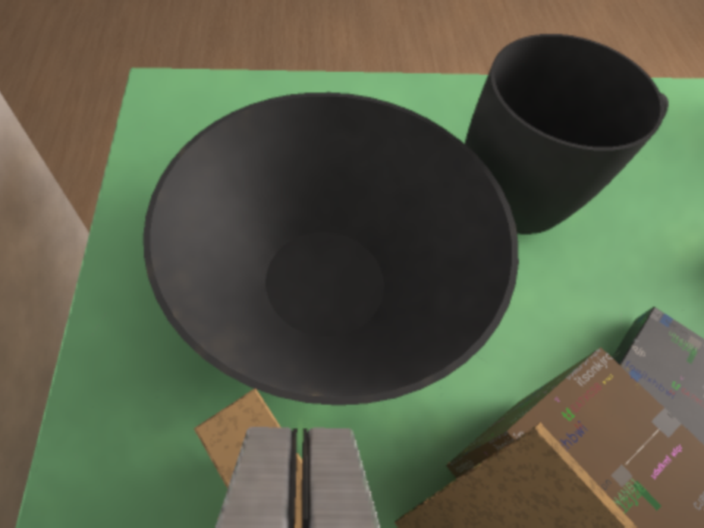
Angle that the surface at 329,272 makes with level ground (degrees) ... 0 degrees
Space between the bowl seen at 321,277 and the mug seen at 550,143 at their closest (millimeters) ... 18 millimeters
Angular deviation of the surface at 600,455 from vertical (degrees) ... 90 degrees
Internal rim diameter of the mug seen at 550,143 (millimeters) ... 95 millimeters
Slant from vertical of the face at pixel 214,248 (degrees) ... 42 degrees
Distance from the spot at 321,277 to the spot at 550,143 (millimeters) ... 154 millimeters
